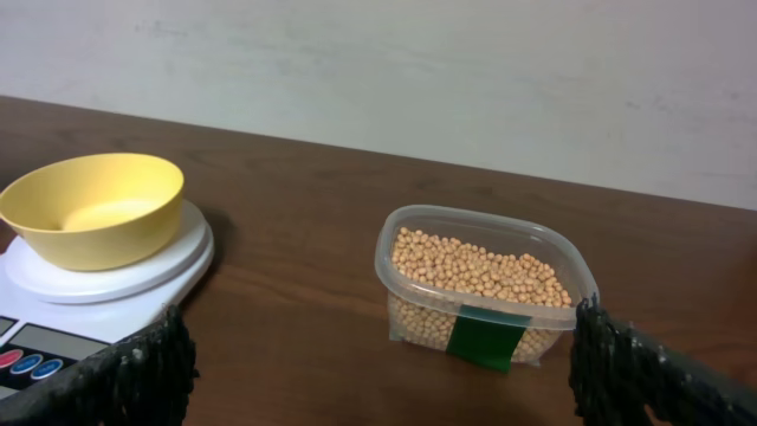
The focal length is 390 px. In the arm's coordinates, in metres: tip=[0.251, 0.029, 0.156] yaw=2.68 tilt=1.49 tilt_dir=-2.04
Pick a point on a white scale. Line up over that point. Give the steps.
White scale: pixel (72, 311)
Going straight down, the gripper lands: below the image
Error right in the image ~ -0.197 m
Error up in the image ~ 0.124 m
Image right, in the arm's axes = (cos(yaw), sin(yaw)) = (cos(2.68), sin(2.68)) = (-0.895, 0.445)
Image up, in the arm's axes = (-sin(yaw), cos(yaw)) = (-0.445, -0.895)
Move = error right * image right + error up * image up = -0.197 * (-0.895, 0.445) + 0.124 * (-0.445, -0.895) = (0.121, -0.199) m
Goal = tip + move = (0.251, 0.029) + (0.121, -0.199) = (0.372, -0.170) m
Length of the move = sqrt(0.121**2 + (-0.199)**2) = 0.233 m
Already lined up (within 0.02 m)? 0.233 >= 0.02, so no
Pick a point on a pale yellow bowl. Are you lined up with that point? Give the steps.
Pale yellow bowl: pixel (92, 207)
Going straight down, the gripper lands: below the image
Error right in the image ~ -0.230 m
Error up in the image ~ 0.208 m
Image right, in the arm's axes = (cos(yaw), sin(yaw)) = (cos(2.68), sin(2.68)) = (-0.895, 0.445)
Image up, in the arm's axes = (-sin(yaw), cos(yaw)) = (-0.445, -0.895)
Move = error right * image right + error up * image up = -0.230 * (-0.895, 0.445) + 0.208 * (-0.445, -0.895) = (0.113, -0.289) m
Goal = tip + move = (0.251, 0.029) + (0.113, -0.289) = (0.364, -0.260) m
Length of the move = sqrt(0.113**2 + (-0.289)**2) = 0.310 m
Lined up (within 0.02 m)? 0.310 >= 0.02, so no
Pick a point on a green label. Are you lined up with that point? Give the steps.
Green label: pixel (485, 341)
Going straight down, the gripper lands: below the image
Error right in the image ~ 0.086 m
Error up in the image ~ 0.122 m
Image right, in the arm's axes = (cos(yaw), sin(yaw)) = (cos(2.68), sin(2.68)) = (-0.895, 0.445)
Image up, in the arm's axes = (-sin(yaw), cos(yaw)) = (-0.445, -0.895)
Move = error right * image right + error up * image up = 0.086 * (-0.895, 0.445) + 0.122 * (-0.445, -0.895) = (-0.131, -0.071) m
Goal = tip + move = (0.251, 0.029) + (-0.131, -0.071) = (0.120, -0.042) m
Length of the move = sqrt((-0.131)**2 + (-0.071)**2) = 0.149 m
Lined up (within 0.02 m)? 0.149 >= 0.02, so no
